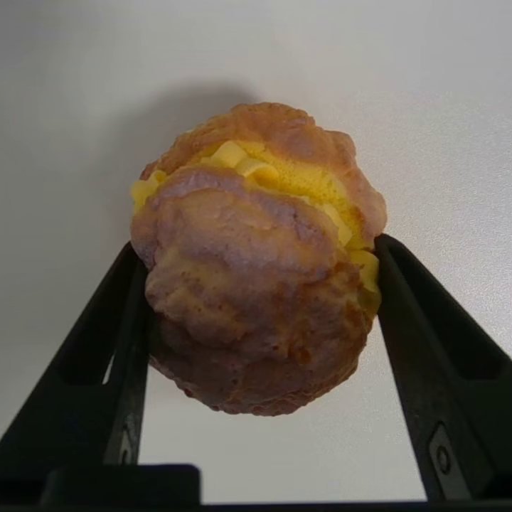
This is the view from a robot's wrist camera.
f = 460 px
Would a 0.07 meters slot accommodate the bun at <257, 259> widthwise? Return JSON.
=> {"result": true}
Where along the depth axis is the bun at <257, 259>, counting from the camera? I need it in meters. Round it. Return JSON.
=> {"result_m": 0.09}
